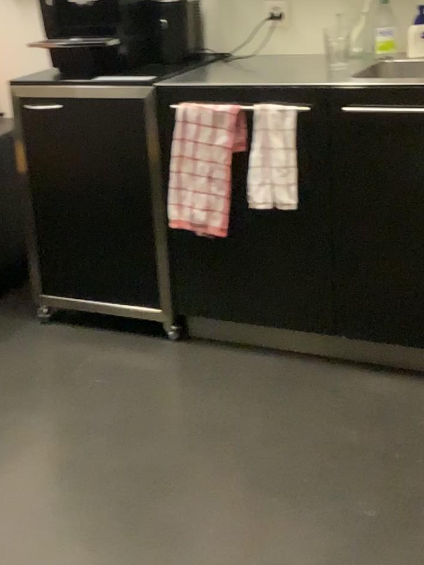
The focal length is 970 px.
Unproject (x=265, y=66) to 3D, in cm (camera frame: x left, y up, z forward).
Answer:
(-19, 75, 334)

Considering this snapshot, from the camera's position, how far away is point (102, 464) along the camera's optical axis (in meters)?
2.62

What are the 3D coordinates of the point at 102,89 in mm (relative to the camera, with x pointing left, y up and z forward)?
(357, 631, 3098)

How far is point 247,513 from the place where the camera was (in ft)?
7.80

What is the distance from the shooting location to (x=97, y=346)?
3353 mm

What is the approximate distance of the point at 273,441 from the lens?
2.69 meters

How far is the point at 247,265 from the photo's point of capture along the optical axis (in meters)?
3.12

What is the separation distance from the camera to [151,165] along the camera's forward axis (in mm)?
3130

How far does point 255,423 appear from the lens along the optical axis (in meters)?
2.79

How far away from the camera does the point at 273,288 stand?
3.11 m

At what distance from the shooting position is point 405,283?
291 cm

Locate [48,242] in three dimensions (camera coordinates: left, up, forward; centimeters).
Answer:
(59, 14, 348)
